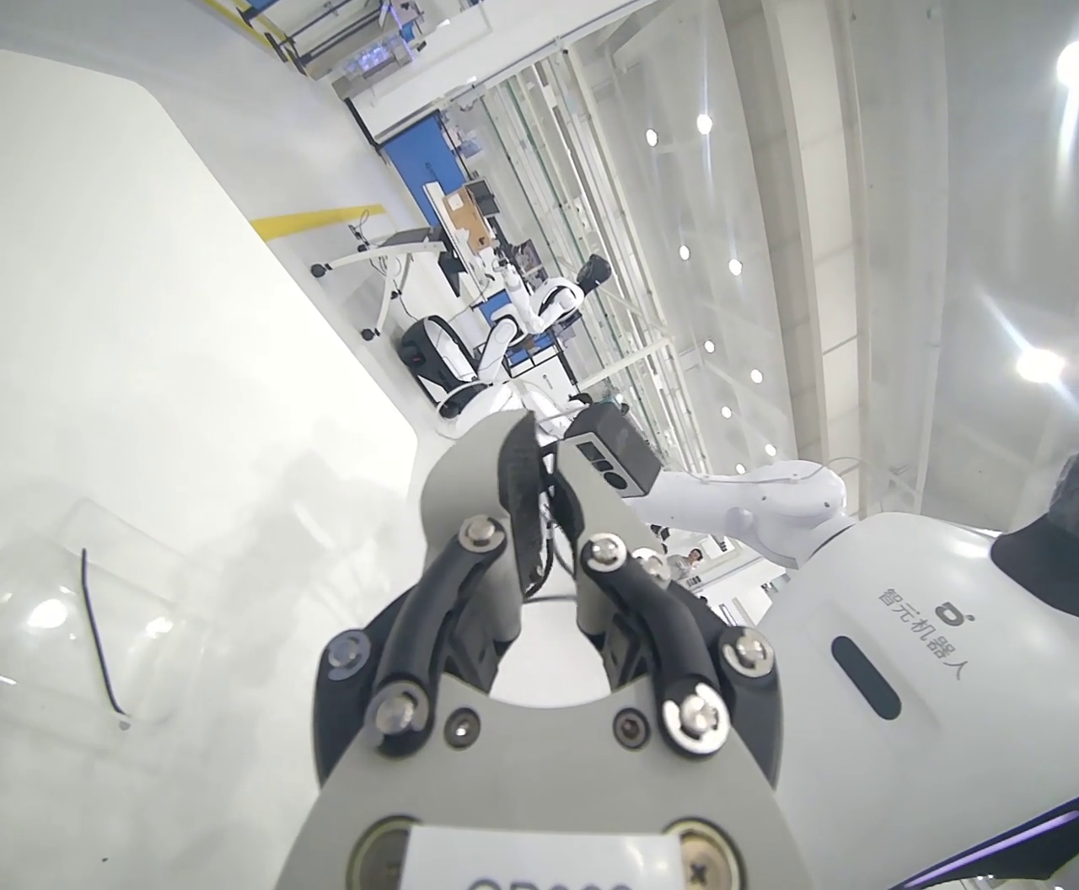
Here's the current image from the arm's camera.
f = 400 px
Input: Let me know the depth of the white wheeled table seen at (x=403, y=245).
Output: around 91 inches
